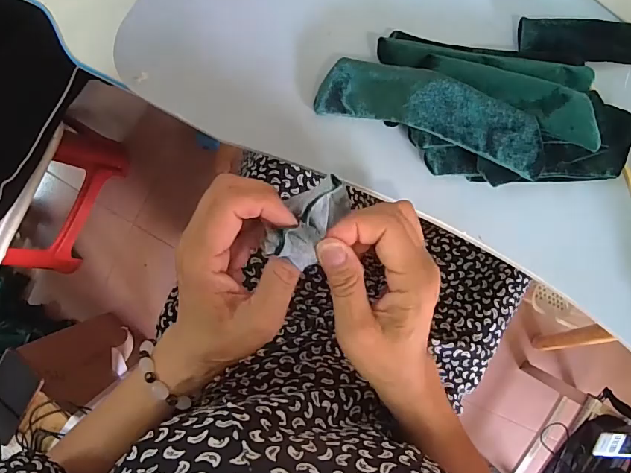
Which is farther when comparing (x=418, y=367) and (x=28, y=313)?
(x=28, y=313)

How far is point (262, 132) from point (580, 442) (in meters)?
0.832

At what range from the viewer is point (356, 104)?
314mm

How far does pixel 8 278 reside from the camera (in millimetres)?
944

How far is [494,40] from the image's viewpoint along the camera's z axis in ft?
1.097

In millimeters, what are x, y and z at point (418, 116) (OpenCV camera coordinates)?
(69, -80, 294)

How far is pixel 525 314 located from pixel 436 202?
844 mm

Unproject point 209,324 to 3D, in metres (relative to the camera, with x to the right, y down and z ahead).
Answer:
(-0.062, 0.052, 0.263)

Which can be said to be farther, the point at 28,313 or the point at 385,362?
the point at 28,313

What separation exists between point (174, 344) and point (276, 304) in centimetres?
8.1

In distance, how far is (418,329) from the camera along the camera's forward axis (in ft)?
0.891

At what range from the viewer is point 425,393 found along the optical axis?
30.2 centimetres

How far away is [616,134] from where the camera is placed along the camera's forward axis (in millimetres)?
325

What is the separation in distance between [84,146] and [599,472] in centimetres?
129.9

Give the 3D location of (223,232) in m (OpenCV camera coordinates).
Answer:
(-0.050, -0.002, 0.247)

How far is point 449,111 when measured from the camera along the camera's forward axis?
29.3 cm

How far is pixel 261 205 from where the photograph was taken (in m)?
0.251

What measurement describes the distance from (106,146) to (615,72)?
98.2cm

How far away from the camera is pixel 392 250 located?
262 millimetres

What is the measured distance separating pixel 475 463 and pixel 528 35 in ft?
1.177

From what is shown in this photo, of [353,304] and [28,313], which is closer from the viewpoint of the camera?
[353,304]
